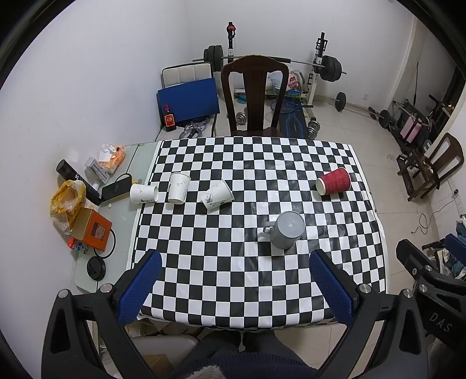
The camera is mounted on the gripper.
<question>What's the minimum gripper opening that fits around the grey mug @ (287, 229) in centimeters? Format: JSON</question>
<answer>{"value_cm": 7.6}</answer>
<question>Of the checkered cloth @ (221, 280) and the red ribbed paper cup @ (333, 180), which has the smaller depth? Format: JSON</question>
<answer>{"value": "checkered cloth"}</answer>
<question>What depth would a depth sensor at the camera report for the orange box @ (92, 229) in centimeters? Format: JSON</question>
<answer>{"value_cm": 45.0}</answer>
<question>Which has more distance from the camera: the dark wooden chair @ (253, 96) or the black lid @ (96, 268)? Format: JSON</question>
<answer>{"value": "dark wooden chair"}</answer>
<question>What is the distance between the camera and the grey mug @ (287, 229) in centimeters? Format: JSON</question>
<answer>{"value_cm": 43.5}</answer>
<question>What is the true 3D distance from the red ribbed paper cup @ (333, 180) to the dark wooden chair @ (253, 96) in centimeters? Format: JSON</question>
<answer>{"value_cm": 80.1}</answer>
